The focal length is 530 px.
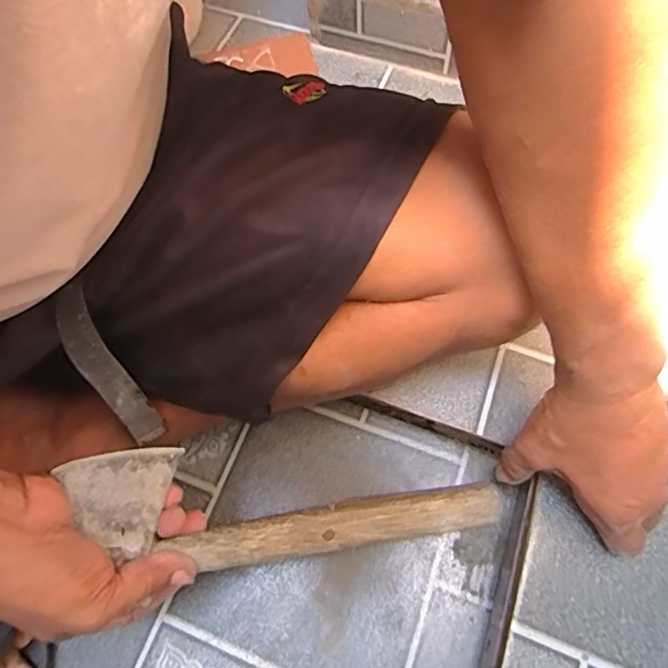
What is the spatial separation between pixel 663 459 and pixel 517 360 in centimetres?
13.4

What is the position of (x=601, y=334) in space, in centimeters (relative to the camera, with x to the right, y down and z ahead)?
(14.6, -0.1, 28.3)

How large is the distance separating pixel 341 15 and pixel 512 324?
40.7 cm

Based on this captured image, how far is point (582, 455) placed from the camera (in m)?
0.338

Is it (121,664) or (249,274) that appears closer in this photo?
(249,274)

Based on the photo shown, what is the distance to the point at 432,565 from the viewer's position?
0.453 m

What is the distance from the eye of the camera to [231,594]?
46.1 cm

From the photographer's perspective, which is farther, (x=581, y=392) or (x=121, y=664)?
(x=121, y=664)

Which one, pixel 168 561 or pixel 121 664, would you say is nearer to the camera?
pixel 168 561

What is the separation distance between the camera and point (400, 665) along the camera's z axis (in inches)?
17.01

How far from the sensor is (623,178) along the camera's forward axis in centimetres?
22.5

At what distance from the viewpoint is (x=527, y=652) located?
374 millimetres

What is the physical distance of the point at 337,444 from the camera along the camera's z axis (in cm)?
49.7

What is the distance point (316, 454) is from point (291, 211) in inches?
10.28

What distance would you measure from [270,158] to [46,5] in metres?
0.191

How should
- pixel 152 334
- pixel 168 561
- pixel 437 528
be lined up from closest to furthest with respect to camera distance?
1. pixel 152 334
2. pixel 168 561
3. pixel 437 528

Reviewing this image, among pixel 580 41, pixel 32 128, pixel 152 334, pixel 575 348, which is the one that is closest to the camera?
pixel 32 128

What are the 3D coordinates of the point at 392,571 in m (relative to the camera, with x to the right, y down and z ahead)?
(0.049, 0.195, 0.455)

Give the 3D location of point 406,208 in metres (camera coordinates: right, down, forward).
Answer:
(0.043, -0.074, 0.302)

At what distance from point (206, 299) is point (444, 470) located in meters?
0.277

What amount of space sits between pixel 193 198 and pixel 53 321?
0.387ft

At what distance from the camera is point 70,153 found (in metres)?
0.178

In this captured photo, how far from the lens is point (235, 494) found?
1.598 ft
